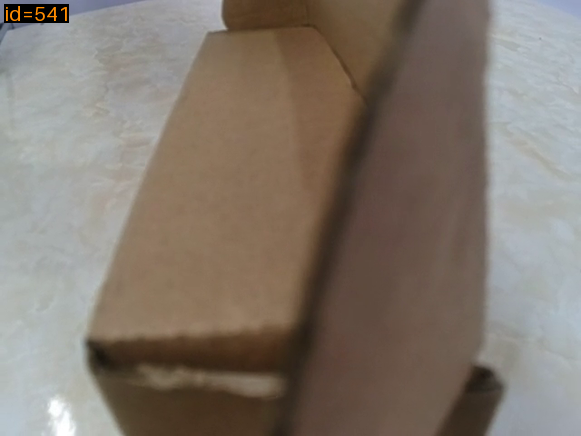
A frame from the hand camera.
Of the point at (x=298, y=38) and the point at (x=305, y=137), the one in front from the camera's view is the point at (x=305, y=137).
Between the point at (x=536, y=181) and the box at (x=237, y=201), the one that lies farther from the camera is the point at (x=536, y=181).
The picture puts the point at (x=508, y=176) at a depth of 10.2 inches.
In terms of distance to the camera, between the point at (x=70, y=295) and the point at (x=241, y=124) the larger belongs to the point at (x=70, y=295).
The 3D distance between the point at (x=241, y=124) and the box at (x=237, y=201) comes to 1.2 inches.
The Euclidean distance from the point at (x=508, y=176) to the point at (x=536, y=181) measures 0.7 inches.
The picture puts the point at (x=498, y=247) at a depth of 8.5 inches.
